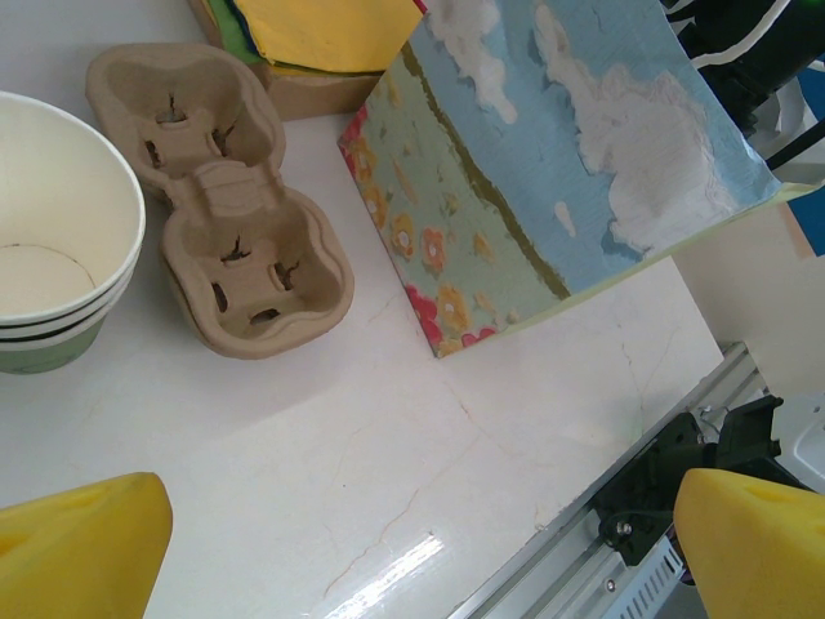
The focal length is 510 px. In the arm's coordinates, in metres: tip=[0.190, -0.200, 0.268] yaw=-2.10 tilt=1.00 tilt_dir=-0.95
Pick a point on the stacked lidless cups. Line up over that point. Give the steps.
Stacked lidless cups: pixel (52, 258)
Spot straight below the gripper: (189, 525)
Gap right in the image ≈ -0.095 m
Gap up in the image ≈ 0.127 m
Image right, in the arm's axes = (cos(yaw), sin(yaw)) = (cos(-2.10), sin(-2.10)) = (-0.505, -0.863)
Image up, in the arm's axes = (-sin(yaw), cos(yaw)) = (0.863, -0.505)
Move = gap right * image right + gap up * image up = -0.095 * (-0.505, -0.863) + 0.127 * (0.863, -0.505) = (0.158, 0.018) m
Goal = tip + move = (0.190, -0.200) + (0.158, 0.018) = (0.348, -0.182) m
Length of the move = sqrt(0.158^2 + 0.018^2) = 0.159 m
Lined up before the move (within 0.02 m)? 0.159 >= 0.02, so no
